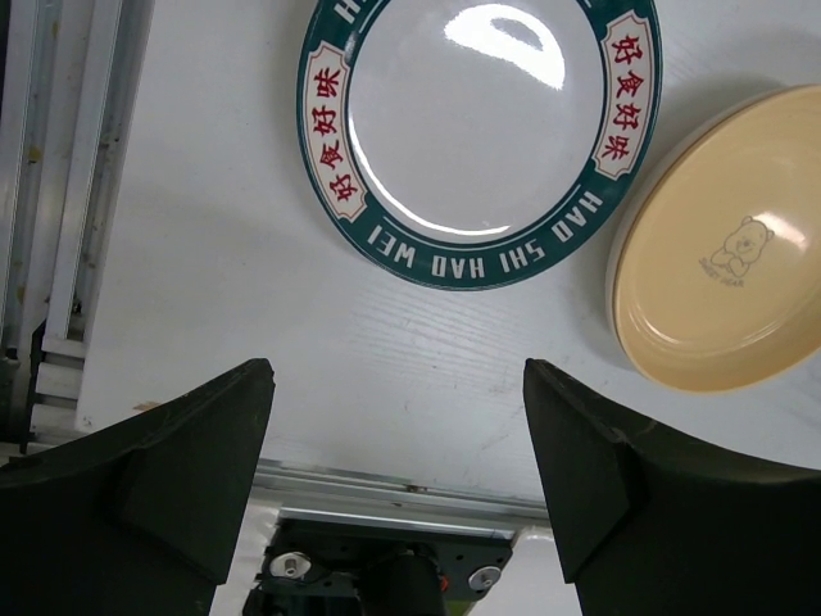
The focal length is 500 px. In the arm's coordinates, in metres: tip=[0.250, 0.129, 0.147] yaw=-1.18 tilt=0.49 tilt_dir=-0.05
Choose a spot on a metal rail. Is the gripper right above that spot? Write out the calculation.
Metal rail: at (385, 481)
Going straight down, the gripper lands at: (351, 251)
Error right in the picture ≈ 0.016 m
Error up in the picture ≈ -0.186 m
Picture right, in the arm's axes = (cos(yaw), sin(yaw)) = (cos(-1.18), sin(-1.18)) = (0.381, -0.925)
Picture up, in the arm's axes = (-sin(yaw), cos(yaw)) = (0.925, 0.381)
Move = error right × picture right + error up × picture up = 0.016 × (0.381, -0.925) + (-0.186) × (0.925, 0.381) = (-0.166, -0.086) m
Target = tip + move = (0.250, 0.129) + (-0.166, -0.086) = (0.084, 0.043) m
Length of the move = √((-0.166)² + (-0.086)²) = 0.187 m
Lined up (within 0.02 m)? 0.187 ≥ 0.02, so no
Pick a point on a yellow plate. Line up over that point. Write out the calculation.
Yellow plate: at (725, 257)
Going straight down, the gripper lands at: (351, 251)
Error right in the picture ≈ 0.249 m
Error up in the picture ≈ -0.031 m
Picture right, in the arm's axes = (cos(yaw), sin(yaw)) = (cos(-1.18), sin(-1.18)) = (0.381, -0.925)
Picture up, in the arm's axes = (-sin(yaw), cos(yaw)) = (0.925, 0.381)
Move = error right × picture right + error up × picture up = 0.249 × (0.381, -0.925) + (-0.031) × (0.925, 0.381) = (0.066, -0.242) m
Target = tip + move = (0.250, 0.129) + (0.066, -0.242) = (0.316, -0.113) m
Length of the move = √(0.066² + (-0.242)²) = 0.251 m
Lined up already (within 0.02 m)? 0.251 ≥ 0.02, so no
